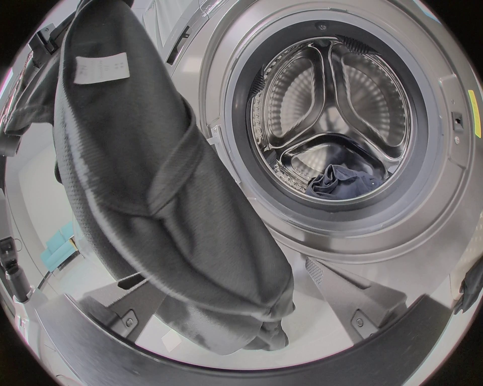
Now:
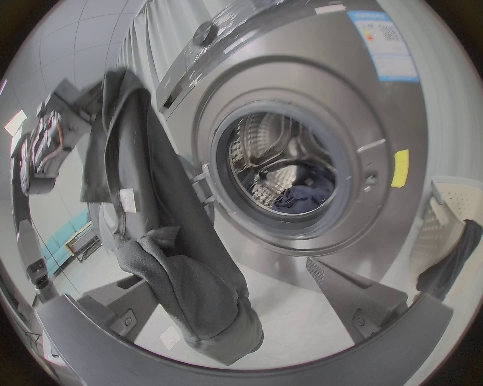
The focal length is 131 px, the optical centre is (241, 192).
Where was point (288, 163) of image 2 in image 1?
[321, 141]
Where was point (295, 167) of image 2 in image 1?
[329, 147]
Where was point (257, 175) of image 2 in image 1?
[279, 160]
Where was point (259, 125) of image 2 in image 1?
[283, 97]
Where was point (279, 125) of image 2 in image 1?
[308, 96]
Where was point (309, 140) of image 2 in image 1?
[348, 108]
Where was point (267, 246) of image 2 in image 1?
[301, 248]
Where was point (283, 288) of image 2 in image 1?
[311, 305]
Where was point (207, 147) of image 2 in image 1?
[219, 97]
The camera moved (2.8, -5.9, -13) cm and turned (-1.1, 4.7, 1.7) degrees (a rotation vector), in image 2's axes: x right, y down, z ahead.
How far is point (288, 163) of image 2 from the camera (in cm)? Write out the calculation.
Same point in image 1: (321, 141)
Lens distortion: too large to triangulate
Estimated depth: about 51.7 cm
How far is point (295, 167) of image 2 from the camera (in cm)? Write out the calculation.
Same point in image 1: (329, 147)
Lens distortion: too large to triangulate
Estimated depth: about 53.3 cm
